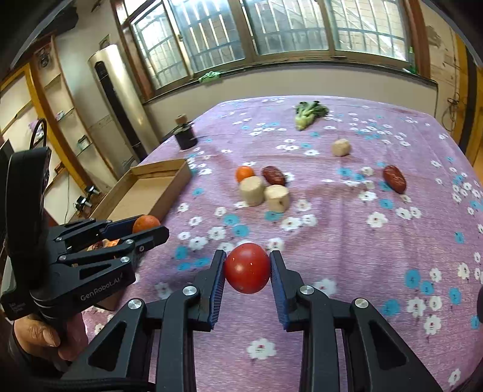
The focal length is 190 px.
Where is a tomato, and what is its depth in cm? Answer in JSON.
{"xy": [247, 267], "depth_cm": 10.3}
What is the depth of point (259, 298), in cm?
17.2
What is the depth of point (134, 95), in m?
1.451
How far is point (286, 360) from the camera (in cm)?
12.1
